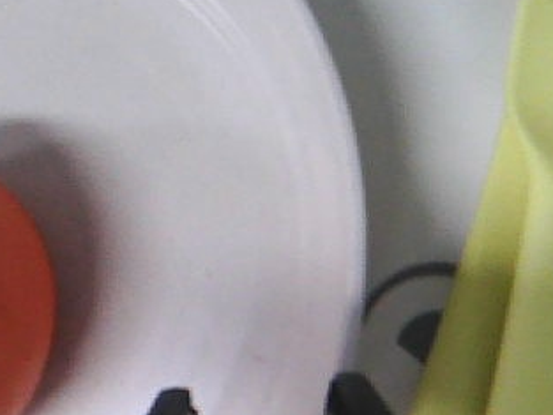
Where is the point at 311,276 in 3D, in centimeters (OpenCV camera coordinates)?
(0.7, 1.4, 18.2)

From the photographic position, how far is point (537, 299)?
0.16 metres

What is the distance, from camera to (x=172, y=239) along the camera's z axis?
0.641 ft

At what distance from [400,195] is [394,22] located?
3.6cm

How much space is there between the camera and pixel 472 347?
16.1 centimetres

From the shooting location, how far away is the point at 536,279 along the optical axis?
0.16m

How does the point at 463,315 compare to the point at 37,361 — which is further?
the point at 37,361

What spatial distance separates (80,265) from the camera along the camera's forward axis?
20.3cm

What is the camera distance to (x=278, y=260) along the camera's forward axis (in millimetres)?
186

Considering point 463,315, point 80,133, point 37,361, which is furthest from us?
point 80,133

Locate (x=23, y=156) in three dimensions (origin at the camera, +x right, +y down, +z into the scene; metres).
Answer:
(-0.062, -0.012, 0.211)

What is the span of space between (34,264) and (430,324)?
0.267ft

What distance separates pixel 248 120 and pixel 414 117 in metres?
0.04

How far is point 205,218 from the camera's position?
0.634ft

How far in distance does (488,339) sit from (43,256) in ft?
0.31

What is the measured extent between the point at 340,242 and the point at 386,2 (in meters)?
0.05

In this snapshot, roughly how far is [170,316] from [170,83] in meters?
0.05

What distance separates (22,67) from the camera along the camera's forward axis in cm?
21.4

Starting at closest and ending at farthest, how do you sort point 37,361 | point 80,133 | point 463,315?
point 463,315 < point 37,361 < point 80,133

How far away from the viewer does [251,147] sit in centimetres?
19.1

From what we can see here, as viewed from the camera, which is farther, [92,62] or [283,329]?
[92,62]

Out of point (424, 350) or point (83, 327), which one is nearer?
point (424, 350)

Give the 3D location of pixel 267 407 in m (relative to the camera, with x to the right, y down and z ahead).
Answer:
(-0.002, 0.042, 0.183)
